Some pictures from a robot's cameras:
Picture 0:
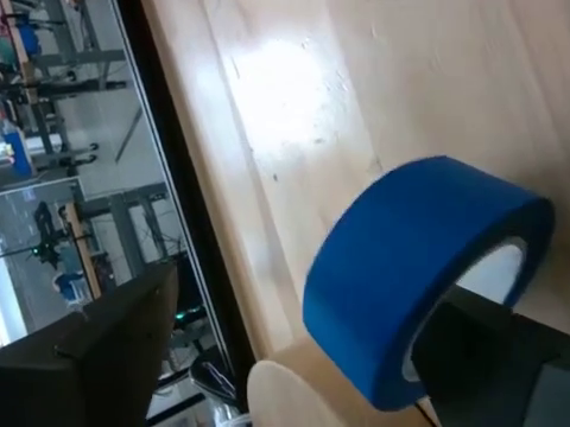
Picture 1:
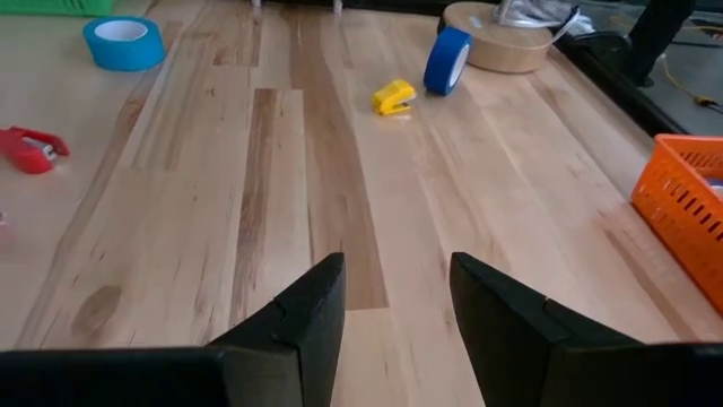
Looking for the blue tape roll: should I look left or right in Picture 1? Left.
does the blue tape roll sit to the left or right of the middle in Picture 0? Right.
